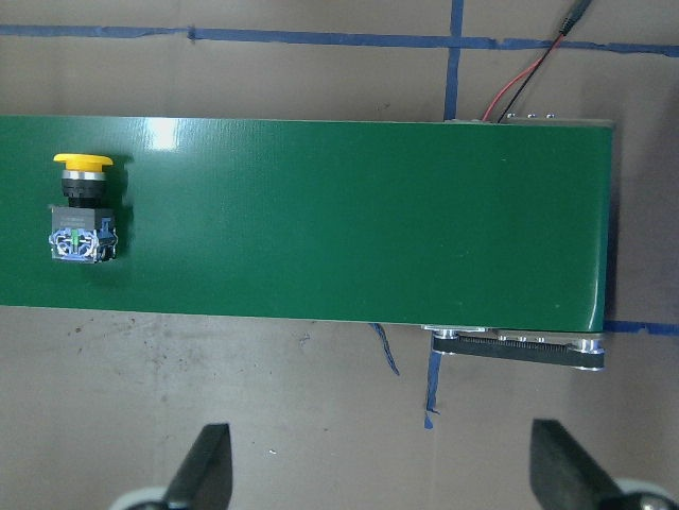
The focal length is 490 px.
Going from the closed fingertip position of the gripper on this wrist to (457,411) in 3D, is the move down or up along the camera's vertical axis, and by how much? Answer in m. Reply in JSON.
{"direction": "down", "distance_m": 0.082}

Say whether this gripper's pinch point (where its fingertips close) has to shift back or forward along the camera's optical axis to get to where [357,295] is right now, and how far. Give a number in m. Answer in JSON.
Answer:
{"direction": "forward", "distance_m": 0.212}

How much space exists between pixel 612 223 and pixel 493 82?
0.160 metres

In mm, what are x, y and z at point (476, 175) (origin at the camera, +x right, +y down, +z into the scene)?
(100, -59, 366)

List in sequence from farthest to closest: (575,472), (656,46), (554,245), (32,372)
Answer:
1. (32,372)
2. (656,46)
3. (554,245)
4. (575,472)

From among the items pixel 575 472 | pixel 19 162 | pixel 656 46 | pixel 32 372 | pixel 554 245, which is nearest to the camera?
pixel 575 472

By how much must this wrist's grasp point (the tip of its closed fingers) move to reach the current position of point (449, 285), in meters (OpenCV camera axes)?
(0.069, -0.035, 0.209)

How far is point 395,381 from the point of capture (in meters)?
0.443

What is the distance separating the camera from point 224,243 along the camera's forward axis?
0.378 m

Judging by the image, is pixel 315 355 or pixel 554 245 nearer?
pixel 554 245

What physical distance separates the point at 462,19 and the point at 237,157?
0.233 metres

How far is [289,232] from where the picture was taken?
375 millimetres

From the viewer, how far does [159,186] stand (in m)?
0.381

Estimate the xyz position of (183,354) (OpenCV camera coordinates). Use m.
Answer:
(-0.146, 0.091, 0.454)

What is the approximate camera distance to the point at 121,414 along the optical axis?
0.459m

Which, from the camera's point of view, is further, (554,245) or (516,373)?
(516,373)

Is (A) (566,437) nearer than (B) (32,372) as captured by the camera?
Yes

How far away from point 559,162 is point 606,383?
20.6 cm

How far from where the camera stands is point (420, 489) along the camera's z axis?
1.456ft

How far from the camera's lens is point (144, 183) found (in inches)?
15.04

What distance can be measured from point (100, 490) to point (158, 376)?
0.123 m

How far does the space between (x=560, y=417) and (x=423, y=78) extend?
12.68 inches

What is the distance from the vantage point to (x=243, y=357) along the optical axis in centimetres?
45.1

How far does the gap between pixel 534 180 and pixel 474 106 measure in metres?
0.104

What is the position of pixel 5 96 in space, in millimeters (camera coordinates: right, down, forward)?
(-313, -148, 457)

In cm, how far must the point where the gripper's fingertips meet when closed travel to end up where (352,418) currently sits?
30.0

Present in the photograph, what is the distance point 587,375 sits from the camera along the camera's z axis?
0.433 m
